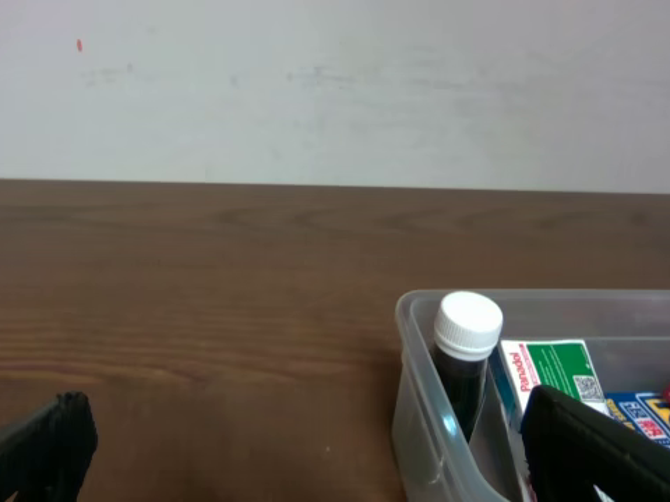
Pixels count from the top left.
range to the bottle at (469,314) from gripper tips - 14.3 centimetres.
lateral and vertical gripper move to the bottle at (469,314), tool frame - Right by 8.1 centimetres; down by 4.8 centimetres.
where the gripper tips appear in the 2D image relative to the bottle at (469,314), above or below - Below.
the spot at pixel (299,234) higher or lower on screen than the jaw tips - Higher.
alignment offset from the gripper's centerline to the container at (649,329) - Right by 21.5 centimetres; down by 9.1 centimetres.
